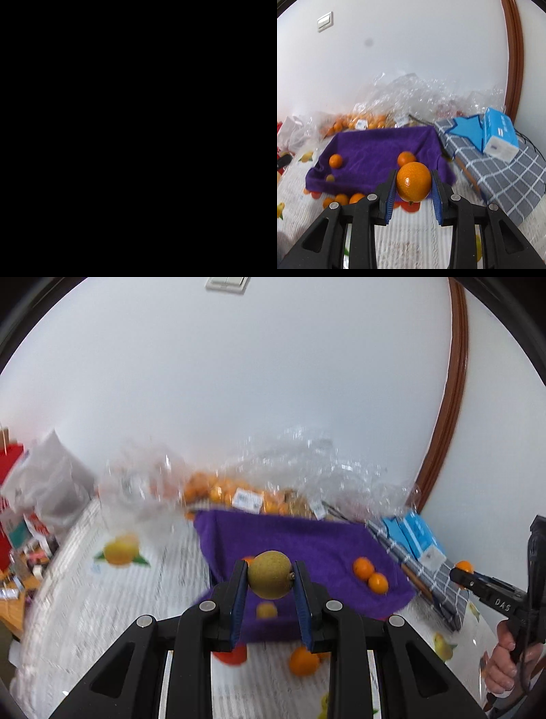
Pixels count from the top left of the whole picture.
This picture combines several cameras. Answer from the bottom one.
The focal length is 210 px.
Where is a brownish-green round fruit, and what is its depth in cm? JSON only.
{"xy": [270, 574], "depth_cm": 10.8}
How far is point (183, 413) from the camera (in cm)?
39.1
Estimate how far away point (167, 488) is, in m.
0.262
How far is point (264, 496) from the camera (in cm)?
42.8
